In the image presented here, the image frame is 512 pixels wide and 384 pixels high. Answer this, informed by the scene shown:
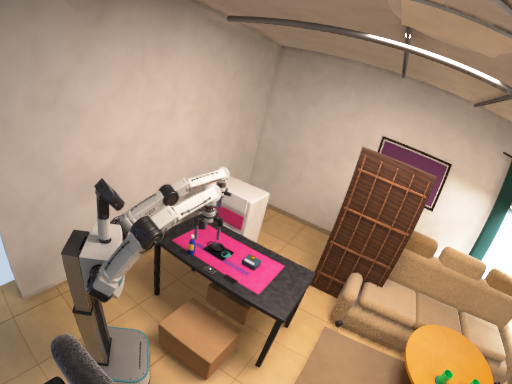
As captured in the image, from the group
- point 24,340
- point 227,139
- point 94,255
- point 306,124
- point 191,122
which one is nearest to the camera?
point 94,255

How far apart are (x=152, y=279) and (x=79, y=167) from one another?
4.716 feet

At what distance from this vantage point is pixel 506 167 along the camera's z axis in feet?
9.222

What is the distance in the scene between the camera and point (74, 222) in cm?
217.2

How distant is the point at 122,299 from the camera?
2.310 metres

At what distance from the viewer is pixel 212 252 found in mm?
2195

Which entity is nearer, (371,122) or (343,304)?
(343,304)

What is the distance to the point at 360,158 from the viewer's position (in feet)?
8.492

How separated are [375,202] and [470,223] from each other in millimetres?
2344

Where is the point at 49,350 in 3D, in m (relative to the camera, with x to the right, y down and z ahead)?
(-1.744, 1.339, 1.479)

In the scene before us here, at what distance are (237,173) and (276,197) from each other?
88.8 centimetres

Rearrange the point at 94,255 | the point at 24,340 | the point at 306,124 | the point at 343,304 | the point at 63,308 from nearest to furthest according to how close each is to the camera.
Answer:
the point at 94,255, the point at 24,340, the point at 63,308, the point at 343,304, the point at 306,124

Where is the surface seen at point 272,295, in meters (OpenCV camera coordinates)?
(0.124, 0.778, 1.895)

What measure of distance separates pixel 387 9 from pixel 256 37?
249.2cm

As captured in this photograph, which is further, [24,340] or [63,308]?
[63,308]

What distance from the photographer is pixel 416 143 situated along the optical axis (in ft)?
11.607

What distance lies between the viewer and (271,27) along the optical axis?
3051 millimetres

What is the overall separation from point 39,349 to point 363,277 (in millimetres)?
3422

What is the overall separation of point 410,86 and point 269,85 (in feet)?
7.817

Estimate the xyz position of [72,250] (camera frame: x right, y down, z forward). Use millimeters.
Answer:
(-890, 284, 1056)

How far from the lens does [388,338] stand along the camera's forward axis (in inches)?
92.32

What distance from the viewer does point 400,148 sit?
12.054 feet

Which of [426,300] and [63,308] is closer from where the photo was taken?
[63,308]
